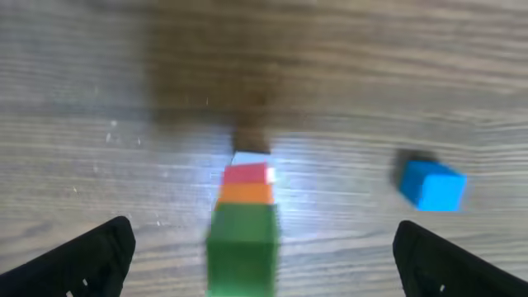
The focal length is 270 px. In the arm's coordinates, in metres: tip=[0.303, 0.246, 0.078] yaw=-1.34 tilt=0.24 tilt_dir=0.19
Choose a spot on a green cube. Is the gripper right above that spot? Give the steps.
Green cube: pixel (242, 239)
Going straight down, the gripper lands at: (263, 234)
Error right in the picture ≈ -0.006 m
Error up in the picture ≈ 0.004 m
Picture right, in the arm's axes = (cos(yaw), sin(yaw)) = (cos(-1.34), sin(-1.34)) = (0.229, -0.973)
Picture up, in the arm's axes = (-sin(yaw), cos(yaw)) = (0.973, 0.229)
Move = error right × picture right + error up × picture up = -0.006 × (0.229, -0.973) + 0.004 × (0.973, 0.229) = (0.003, 0.007) m
Target = tip + move = (0.303, 0.246) + (0.003, 0.007) = (0.306, 0.253) m
Length of the move = √(0.003² + 0.007²) = 0.008 m
Lined up (within 0.02 m)? 0.008 < 0.02, so yes
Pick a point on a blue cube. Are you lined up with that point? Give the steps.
Blue cube: pixel (433, 184)
Going straight down, the gripper lands at: (263, 234)
Error right in the picture ≈ 0.108 m
Error up in the picture ≈ -0.007 m, after correcting for the viewing angle (in raw pixels, the point is above the landing spot)
Picture right, in the arm's axes = (cos(yaw), sin(yaw)) = (cos(-1.34), sin(-1.34)) = (0.229, -0.973)
Picture up, in the arm's axes = (-sin(yaw), cos(yaw)) = (0.973, 0.229)
Move = error right × picture right + error up × picture up = 0.108 × (0.229, -0.973) + (-0.007) × (0.973, 0.229) = (0.018, -0.107) m
Target = tip + move = (0.303, 0.246) + (0.018, -0.107) = (0.321, 0.139) m
Length of the move = √(0.018² + (-0.107)²) = 0.109 m
Lined up (within 0.02 m)? 0.109 ≥ 0.02, so no
